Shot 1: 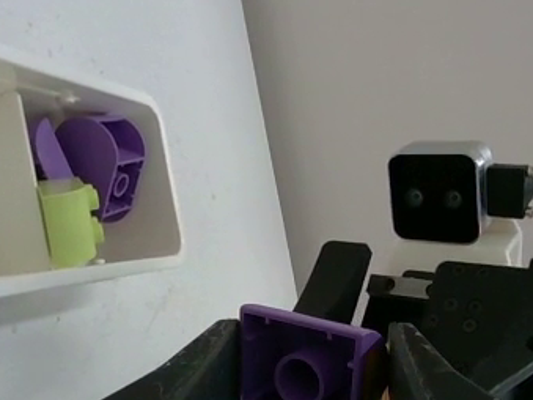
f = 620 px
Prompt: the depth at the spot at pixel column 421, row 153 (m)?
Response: 0.272

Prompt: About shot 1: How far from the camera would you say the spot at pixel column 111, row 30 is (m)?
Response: 0.463

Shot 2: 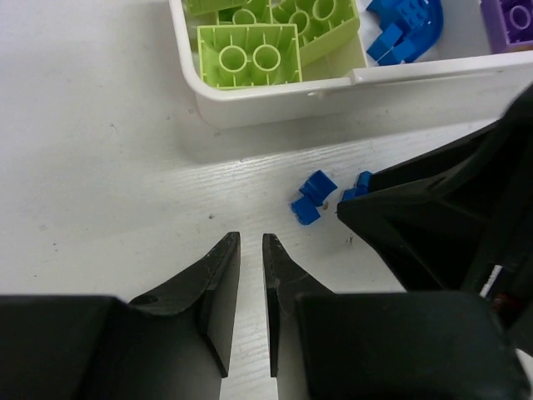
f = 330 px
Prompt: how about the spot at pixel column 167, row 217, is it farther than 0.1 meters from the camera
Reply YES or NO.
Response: YES.

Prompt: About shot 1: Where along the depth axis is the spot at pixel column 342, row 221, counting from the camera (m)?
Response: 0.758

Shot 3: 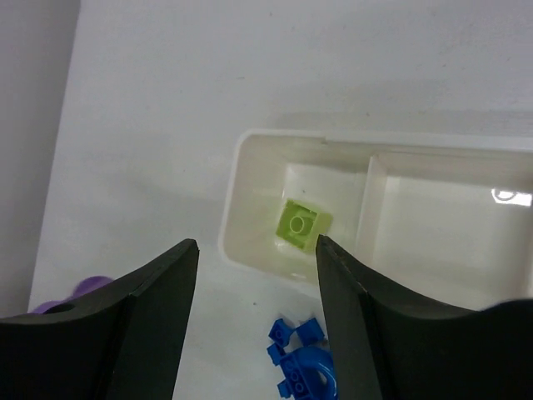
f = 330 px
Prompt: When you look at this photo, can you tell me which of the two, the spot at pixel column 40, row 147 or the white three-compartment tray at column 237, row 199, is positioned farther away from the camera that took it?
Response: spot at pixel column 40, row 147

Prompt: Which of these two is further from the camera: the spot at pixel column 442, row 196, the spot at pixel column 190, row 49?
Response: spot at pixel column 190, row 49

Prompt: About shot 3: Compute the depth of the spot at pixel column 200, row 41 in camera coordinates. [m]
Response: 0.363

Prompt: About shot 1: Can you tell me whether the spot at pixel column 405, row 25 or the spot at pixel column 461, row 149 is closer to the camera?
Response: spot at pixel column 461, row 149

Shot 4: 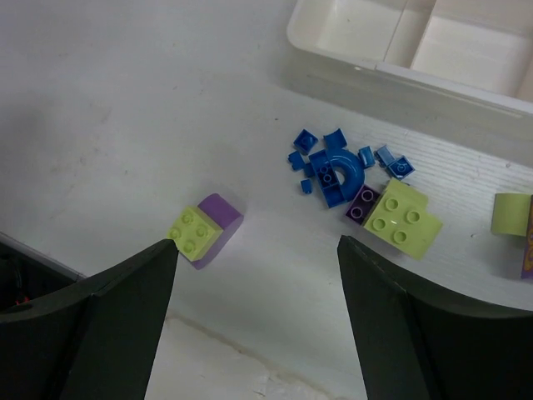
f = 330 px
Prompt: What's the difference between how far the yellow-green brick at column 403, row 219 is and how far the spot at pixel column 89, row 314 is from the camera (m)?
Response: 0.146

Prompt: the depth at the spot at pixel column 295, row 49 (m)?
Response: 0.304

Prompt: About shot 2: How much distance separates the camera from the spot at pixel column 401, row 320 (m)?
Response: 0.033

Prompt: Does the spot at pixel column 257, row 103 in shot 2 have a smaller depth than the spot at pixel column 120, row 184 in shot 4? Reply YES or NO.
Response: YES.

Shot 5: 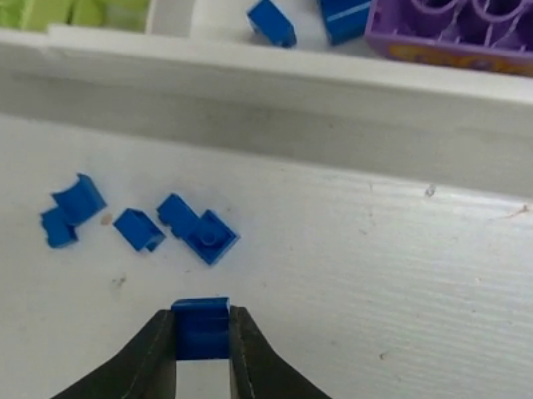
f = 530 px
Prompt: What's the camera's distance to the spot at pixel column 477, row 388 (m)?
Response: 0.191

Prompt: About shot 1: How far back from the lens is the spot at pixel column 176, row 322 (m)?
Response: 0.459

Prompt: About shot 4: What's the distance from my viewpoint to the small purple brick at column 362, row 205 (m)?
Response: 0.268

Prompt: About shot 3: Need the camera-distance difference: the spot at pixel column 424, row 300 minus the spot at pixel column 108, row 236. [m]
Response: -0.351

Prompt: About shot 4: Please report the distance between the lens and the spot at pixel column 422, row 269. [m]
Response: 0.273

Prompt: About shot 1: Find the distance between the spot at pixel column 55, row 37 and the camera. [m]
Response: 0.404

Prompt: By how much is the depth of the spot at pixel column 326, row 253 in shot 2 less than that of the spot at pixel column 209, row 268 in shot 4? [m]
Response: 0.111

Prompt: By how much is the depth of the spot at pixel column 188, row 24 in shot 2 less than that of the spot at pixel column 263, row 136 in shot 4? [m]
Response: 0.133

